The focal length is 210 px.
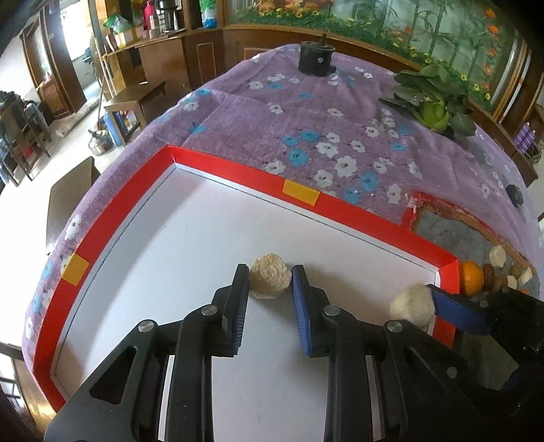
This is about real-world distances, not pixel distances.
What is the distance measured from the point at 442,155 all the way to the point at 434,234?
6.58 inches

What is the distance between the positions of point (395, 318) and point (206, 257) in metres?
0.127

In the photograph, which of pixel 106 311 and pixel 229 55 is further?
pixel 229 55

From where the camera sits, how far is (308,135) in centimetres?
21.1

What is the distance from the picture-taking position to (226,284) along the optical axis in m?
0.127

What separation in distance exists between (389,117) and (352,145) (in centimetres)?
12.8

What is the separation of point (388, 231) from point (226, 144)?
0.554 ft

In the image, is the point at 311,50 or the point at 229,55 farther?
the point at 229,55

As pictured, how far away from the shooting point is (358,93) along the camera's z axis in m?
0.283

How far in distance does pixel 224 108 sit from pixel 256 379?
0.910 ft

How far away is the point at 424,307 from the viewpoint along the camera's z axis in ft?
0.273

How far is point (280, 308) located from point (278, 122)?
0.195m

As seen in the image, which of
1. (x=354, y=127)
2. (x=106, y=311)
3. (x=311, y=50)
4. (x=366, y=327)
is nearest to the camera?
(x=366, y=327)

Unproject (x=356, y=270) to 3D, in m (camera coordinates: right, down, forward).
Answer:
(0.060, 0.033, 0.132)

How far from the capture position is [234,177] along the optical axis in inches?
6.25

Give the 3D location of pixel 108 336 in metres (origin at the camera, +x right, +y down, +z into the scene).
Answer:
(-0.115, 0.082, 0.100)

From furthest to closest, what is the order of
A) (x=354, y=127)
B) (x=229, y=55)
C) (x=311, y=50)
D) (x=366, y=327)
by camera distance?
(x=229, y=55)
(x=311, y=50)
(x=354, y=127)
(x=366, y=327)

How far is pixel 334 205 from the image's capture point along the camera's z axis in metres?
0.135

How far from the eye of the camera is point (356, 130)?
0.736 ft

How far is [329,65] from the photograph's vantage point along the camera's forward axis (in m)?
0.300

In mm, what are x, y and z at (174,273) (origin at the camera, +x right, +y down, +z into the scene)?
(-64, 34, 129)

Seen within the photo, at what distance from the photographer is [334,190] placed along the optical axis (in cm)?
17.5

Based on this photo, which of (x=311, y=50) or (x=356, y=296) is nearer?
(x=356, y=296)
